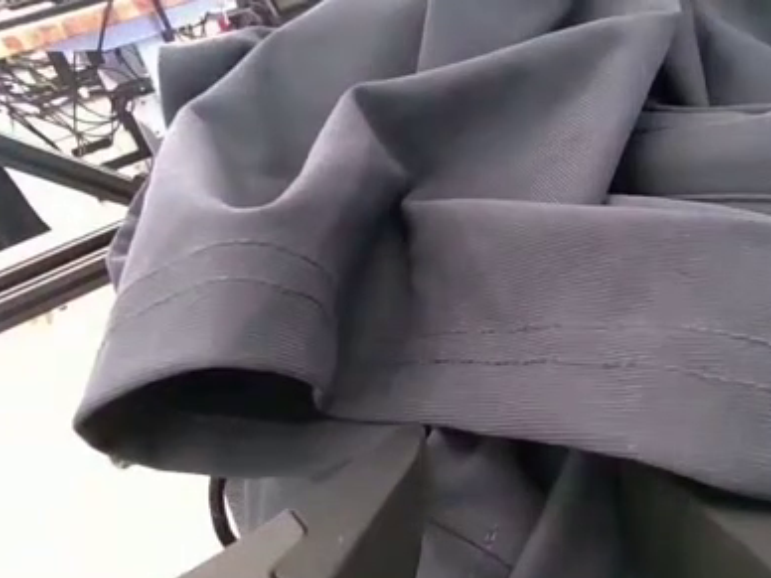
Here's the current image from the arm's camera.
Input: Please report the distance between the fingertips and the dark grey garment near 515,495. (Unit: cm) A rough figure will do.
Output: 1
